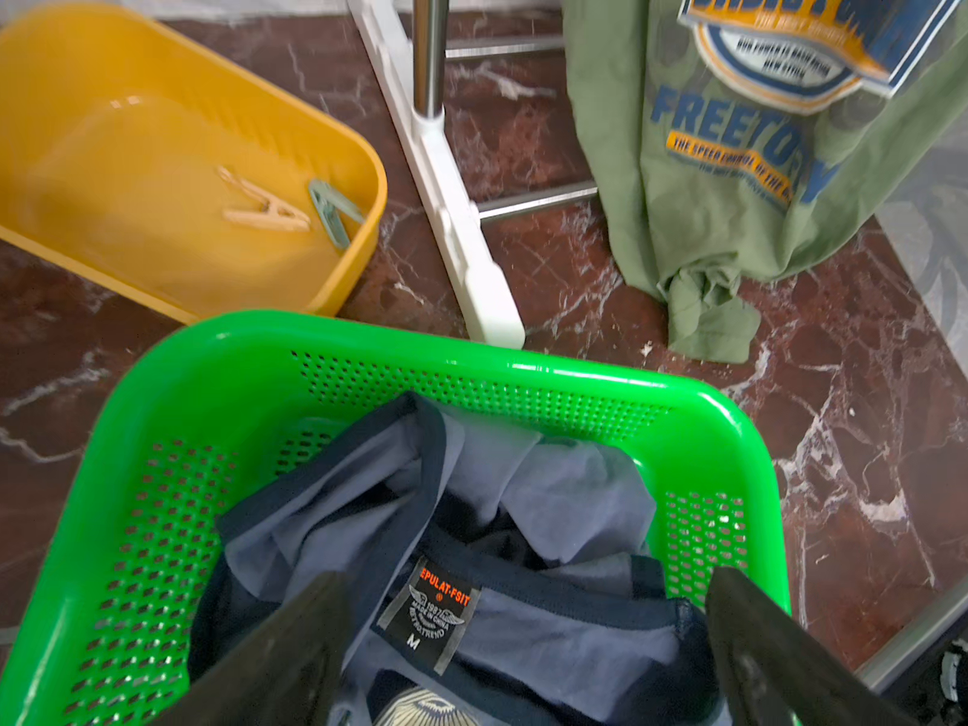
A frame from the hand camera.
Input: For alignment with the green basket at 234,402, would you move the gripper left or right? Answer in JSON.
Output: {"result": "left"}
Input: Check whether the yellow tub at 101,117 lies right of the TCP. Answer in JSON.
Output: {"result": false}
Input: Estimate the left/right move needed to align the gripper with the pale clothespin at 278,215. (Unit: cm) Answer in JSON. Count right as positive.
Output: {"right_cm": -19.1}
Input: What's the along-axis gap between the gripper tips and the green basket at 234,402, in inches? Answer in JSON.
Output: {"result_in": 5.6}
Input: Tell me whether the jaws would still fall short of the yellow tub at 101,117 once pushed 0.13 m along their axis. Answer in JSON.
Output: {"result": true}
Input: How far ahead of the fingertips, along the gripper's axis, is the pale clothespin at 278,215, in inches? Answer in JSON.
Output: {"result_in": 10.4}
